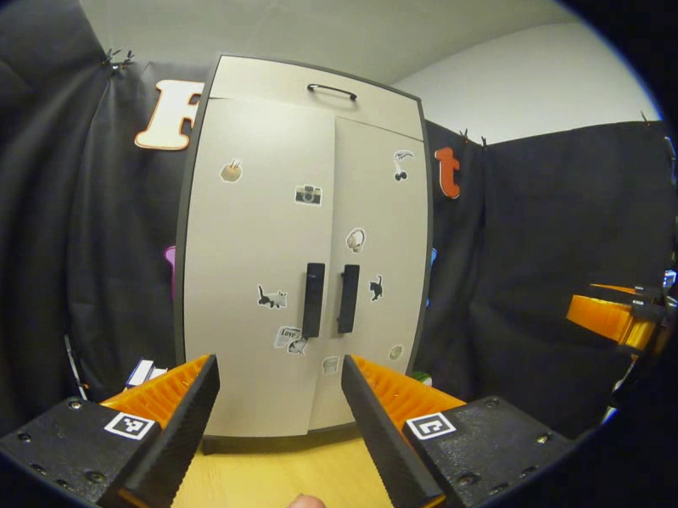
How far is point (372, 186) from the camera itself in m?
0.495

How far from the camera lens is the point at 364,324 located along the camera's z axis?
0.502 meters

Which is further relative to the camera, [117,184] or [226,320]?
[117,184]

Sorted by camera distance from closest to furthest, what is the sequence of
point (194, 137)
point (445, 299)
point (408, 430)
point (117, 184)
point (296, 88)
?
1. point (408, 430)
2. point (194, 137)
3. point (296, 88)
4. point (117, 184)
5. point (445, 299)

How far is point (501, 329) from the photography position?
871mm

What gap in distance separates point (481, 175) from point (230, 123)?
3.237 ft

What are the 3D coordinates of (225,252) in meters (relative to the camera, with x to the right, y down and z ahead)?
(-0.173, -0.002, 0.388)

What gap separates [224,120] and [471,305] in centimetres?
106.9

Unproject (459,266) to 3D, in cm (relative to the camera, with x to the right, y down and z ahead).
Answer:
(44.1, 5.6, 91.8)

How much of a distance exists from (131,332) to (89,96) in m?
0.869

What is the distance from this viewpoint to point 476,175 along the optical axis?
96.3cm

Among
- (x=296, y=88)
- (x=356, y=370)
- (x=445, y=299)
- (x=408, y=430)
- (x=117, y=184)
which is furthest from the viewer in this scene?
(x=445, y=299)

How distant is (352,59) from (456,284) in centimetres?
213.4

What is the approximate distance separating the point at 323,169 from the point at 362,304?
0.283 m

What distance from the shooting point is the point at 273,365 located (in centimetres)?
42.5

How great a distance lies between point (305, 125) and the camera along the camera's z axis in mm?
432

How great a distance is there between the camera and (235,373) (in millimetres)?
400

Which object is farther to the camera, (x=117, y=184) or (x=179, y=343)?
(x=117, y=184)

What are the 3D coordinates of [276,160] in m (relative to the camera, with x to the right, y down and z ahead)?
(-0.098, -0.174, 0.411)

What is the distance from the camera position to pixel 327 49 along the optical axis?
1603 mm

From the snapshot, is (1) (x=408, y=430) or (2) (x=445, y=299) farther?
(2) (x=445, y=299)

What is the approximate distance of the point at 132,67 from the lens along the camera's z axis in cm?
50.6

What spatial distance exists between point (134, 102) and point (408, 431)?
1011mm
